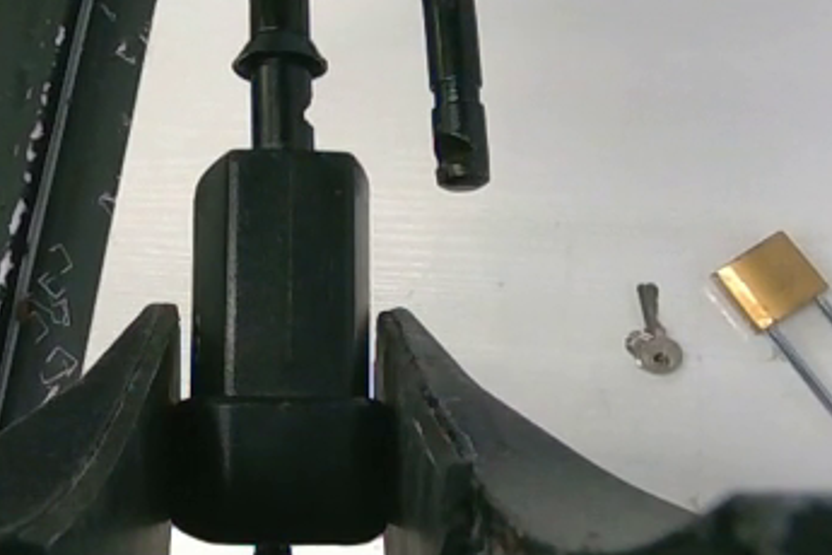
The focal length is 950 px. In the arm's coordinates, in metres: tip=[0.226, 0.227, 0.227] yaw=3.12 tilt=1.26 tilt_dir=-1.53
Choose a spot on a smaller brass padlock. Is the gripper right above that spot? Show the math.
Smaller brass padlock: pixel (775, 290)
Spot straight below the gripper: (281, 333)
Error right in the picture: about 0.136 m
Error up in the picture: about 0.061 m
Picture right, in the arm's axes = (cos(yaw), sin(yaw)) = (cos(3.12), sin(3.12)) = (-1.000, 0.022)
Picture up, in the arm's axes = (-sin(yaw), cos(yaw)) = (-0.022, -1.000)
Move = error right * picture right + error up * picture up = 0.136 * (-1.000, 0.022) + 0.061 * (-0.022, -1.000) = (-0.137, -0.058) m
Goal = tip + move = (0.226, 0.227) + (-0.137, -0.058) = (0.089, 0.169) m
Length of the move = sqrt((-0.137)^2 + (-0.058)^2) = 0.149 m
Lined up (within 0.02 m)? 0.149 >= 0.02, so no
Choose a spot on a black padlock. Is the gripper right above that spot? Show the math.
Black padlock: pixel (280, 278)
Spot straight below the gripper: (281, 333)
Error right in the picture: about 0.008 m
Error up in the picture: about -0.002 m
Picture right, in the arm's axes = (cos(yaw), sin(yaw)) = (cos(3.12), sin(3.12)) = (-1.000, 0.022)
Picture up, in the arm's axes = (-sin(yaw), cos(yaw)) = (-0.022, -1.000)
Move = error right * picture right + error up * picture up = 0.008 * (-1.000, 0.022) + (-0.002) * (-0.022, -1.000) = (-0.008, 0.002) m
Goal = tip + move = (0.226, 0.227) + (-0.008, 0.002) = (0.218, 0.229) m
Length of the move = sqrt((-0.008)^2 + 0.002^2) = 0.008 m
Lined up (within 0.02 m)? 0.008 < 0.02, so yes
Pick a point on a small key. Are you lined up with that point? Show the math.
Small key: pixel (654, 329)
Spot straight below the gripper: (281, 333)
Error right in the picture: about 0.094 m
Error up in the picture: about 0.052 m
Picture right, in the arm's axes = (cos(yaw), sin(yaw)) = (cos(3.12), sin(3.12)) = (-1.000, 0.022)
Picture up, in the arm's axes = (-sin(yaw), cos(yaw)) = (-0.022, -1.000)
Move = error right * picture right + error up * picture up = 0.094 * (-1.000, 0.022) + 0.052 * (-0.022, -1.000) = (-0.095, -0.050) m
Goal = tip + move = (0.226, 0.227) + (-0.095, -0.050) = (0.131, 0.177) m
Length of the move = sqrt((-0.095)^2 + (-0.050)^2) = 0.107 m
Lined up (within 0.02 m)? 0.107 >= 0.02, so no
